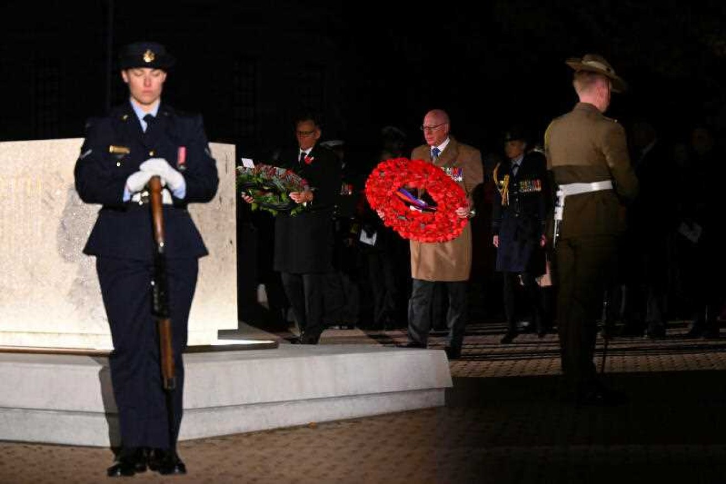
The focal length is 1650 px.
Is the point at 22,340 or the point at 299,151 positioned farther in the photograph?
the point at 299,151

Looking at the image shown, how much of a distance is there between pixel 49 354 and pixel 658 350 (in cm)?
733

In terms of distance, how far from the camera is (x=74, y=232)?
1055 centimetres

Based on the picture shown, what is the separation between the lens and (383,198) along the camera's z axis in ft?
47.2

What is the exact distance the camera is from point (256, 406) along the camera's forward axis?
9891 mm

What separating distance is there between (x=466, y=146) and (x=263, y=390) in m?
5.34

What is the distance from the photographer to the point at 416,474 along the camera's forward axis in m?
8.16

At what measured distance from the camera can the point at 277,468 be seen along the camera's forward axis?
8.42 meters

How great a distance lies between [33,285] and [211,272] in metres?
1.18

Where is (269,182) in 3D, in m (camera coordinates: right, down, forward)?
(-0.82, -0.52, 14.39)

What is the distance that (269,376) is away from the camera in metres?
9.96

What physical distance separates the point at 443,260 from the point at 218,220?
383cm

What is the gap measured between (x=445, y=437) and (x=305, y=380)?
1069mm

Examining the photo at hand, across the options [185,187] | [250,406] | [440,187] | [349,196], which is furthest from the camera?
[349,196]

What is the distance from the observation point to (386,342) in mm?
17203

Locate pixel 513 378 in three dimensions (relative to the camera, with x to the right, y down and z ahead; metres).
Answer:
(1.19, 1.08, 13.02)

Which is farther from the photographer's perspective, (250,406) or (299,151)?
(299,151)

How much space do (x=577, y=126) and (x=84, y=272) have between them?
135 inches

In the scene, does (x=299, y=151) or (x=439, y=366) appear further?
(x=299, y=151)

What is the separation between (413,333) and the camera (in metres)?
14.5

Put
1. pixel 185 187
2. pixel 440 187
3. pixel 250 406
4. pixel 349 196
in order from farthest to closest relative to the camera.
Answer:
pixel 349 196, pixel 440 187, pixel 250 406, pixel 185 187

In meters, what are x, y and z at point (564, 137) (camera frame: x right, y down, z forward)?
(1.36, -0.71, 11.12)

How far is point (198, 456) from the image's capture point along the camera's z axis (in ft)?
29.1
